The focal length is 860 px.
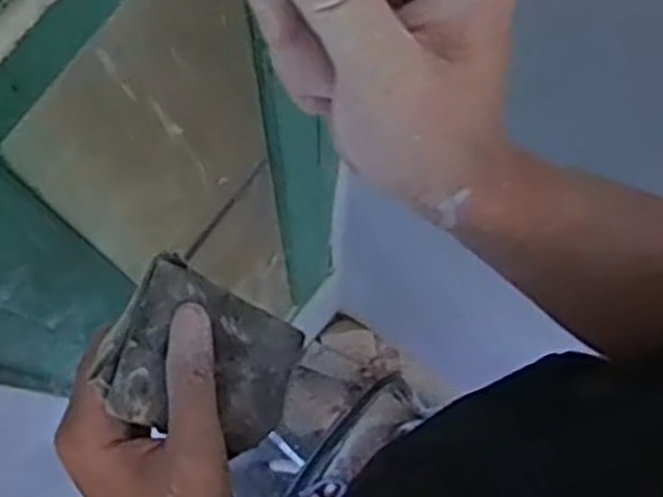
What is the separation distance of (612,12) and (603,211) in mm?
203

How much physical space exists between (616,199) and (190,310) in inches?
8.05

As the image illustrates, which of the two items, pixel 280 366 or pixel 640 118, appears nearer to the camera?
pixel 280 366

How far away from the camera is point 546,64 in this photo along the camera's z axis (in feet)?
1.928

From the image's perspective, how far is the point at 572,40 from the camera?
22.38 inches

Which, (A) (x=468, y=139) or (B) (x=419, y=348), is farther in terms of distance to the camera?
(B) (x=419, y=348)

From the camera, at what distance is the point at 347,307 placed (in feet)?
7.610

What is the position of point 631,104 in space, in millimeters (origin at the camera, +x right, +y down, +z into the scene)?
(195, -94, 568)

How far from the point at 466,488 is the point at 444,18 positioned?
0.281m

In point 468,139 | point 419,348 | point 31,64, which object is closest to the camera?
point 468,139

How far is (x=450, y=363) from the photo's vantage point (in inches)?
91.68

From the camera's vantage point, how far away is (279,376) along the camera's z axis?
44.6 cm

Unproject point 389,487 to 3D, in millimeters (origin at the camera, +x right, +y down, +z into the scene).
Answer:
(32, 133, 476)

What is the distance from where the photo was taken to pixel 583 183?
38.8 cm

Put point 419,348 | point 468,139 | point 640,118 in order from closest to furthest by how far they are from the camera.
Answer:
point 468,139, point 640,118, point 419,348

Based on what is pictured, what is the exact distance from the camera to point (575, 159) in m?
0.612

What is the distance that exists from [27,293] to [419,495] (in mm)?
260

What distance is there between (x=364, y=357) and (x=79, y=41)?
1992 millimetres

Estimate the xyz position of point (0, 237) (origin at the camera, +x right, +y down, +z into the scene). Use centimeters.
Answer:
(-17.8, -0.6, 45.2)

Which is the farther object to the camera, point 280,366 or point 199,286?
point 280,366

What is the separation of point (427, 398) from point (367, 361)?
0.638 feet

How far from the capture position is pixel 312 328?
2.324 meters

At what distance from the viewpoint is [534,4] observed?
0.569 m
